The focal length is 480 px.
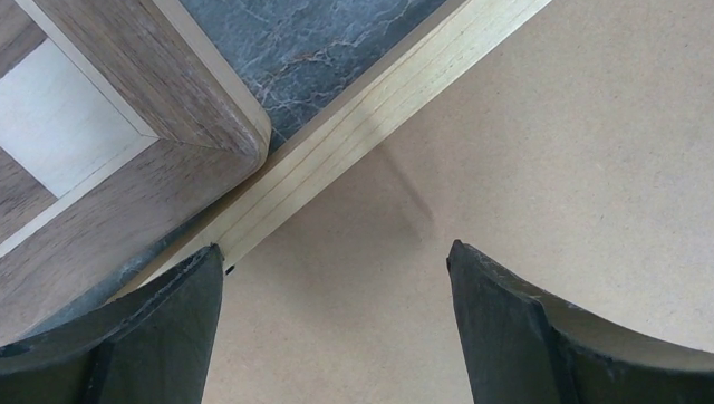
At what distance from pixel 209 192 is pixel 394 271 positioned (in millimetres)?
73

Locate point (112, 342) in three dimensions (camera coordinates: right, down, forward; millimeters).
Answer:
(-40, 23, 77)

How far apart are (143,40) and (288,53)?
42 mm

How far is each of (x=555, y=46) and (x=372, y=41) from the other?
0.053m

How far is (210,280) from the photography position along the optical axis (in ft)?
0.430

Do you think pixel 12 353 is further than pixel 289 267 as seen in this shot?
No

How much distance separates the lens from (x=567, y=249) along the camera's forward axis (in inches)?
6.87

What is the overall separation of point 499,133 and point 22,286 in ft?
0.494

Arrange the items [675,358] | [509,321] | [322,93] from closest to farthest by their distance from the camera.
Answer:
[675,358] < [509,321] < [322,93]

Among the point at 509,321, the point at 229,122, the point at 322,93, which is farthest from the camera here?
the point at 322,93

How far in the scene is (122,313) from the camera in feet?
0.297

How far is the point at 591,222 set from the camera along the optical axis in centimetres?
17.0

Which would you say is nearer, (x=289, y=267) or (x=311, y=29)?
(x=311, y=29)

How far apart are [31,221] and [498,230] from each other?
143 mm

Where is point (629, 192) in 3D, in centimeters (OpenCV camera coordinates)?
(9.3, -0.3, 16.6)

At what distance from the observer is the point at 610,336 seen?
0.080m

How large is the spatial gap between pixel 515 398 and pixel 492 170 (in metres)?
0.079

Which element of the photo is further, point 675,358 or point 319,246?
point 319,246

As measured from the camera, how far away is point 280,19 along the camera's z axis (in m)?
0.136

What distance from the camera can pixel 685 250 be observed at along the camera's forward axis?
0.590ft

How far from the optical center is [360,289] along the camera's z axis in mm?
174

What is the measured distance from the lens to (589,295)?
18.6cm

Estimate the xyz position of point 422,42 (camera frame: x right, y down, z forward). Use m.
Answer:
(0.017, -0.043, 0.129)
